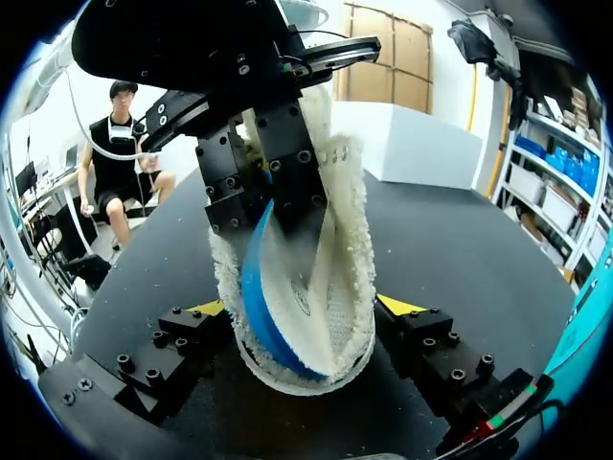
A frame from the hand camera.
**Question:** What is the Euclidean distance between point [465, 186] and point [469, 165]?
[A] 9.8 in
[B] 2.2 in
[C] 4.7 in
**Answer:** [B]

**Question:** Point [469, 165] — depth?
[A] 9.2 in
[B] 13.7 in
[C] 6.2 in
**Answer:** [B]

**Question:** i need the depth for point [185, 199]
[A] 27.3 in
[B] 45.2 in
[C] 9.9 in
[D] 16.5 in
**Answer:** [C]

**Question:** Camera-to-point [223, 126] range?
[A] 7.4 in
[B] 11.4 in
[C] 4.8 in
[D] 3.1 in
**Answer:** [D]

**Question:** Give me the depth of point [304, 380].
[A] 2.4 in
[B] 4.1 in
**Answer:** [A]

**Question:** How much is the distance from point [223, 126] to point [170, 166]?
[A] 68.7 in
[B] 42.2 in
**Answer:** [A]

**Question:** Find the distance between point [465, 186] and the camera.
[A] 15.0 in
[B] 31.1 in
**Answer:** [A]

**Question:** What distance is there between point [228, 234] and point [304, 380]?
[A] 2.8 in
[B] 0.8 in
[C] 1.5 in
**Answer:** [A]

